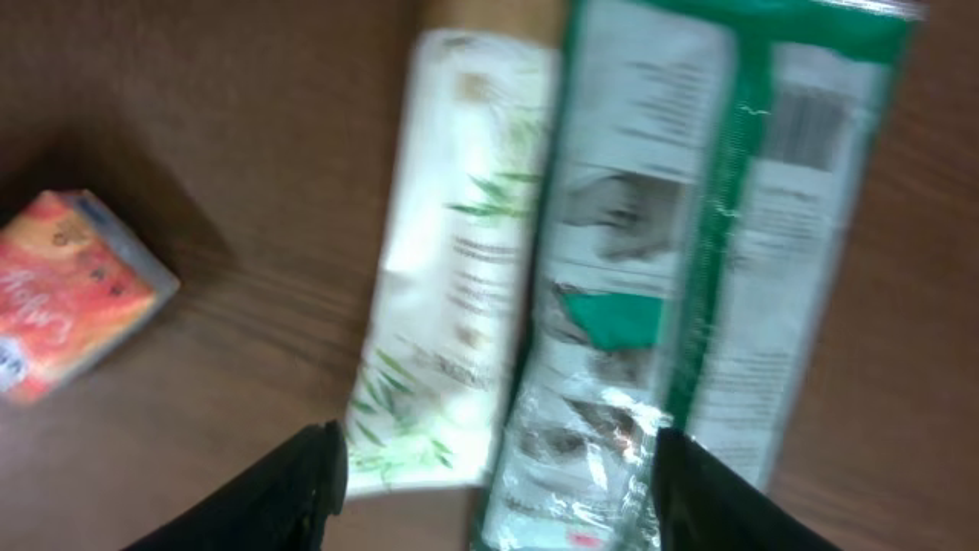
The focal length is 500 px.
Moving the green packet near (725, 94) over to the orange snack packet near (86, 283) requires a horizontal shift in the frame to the left.
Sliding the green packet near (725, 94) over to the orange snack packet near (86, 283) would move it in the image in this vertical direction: down.
